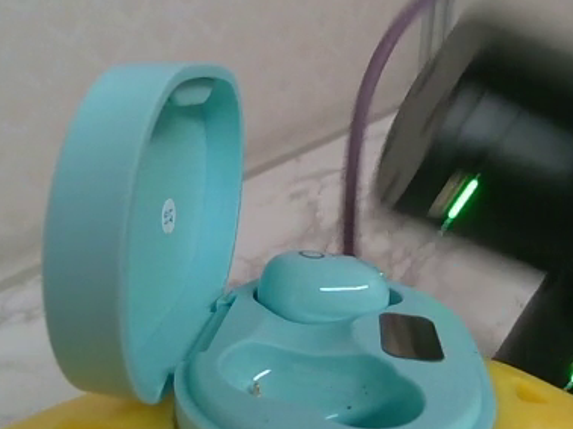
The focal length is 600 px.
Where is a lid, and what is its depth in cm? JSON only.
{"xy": [111, 263], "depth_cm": 5.5}
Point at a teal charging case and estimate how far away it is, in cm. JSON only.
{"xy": [334, 393], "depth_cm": 7.0}
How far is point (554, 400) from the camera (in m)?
0.073
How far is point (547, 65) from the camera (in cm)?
15.3
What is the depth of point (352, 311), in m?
0.088
